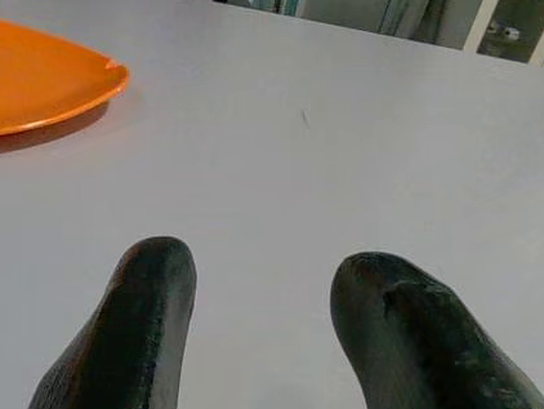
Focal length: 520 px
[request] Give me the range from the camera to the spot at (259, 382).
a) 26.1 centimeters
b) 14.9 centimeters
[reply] b) 14.9 centimeters
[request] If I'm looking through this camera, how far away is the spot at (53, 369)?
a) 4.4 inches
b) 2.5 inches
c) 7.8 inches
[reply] b) 2.5 inches
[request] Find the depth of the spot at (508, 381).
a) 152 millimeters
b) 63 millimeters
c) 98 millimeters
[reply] b) 63 millimeters
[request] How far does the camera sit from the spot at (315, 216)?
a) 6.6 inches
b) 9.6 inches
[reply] b) 9.6 inches
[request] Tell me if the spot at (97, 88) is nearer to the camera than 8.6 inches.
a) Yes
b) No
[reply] b) No
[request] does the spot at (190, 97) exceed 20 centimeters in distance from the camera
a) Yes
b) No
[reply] a) Yes
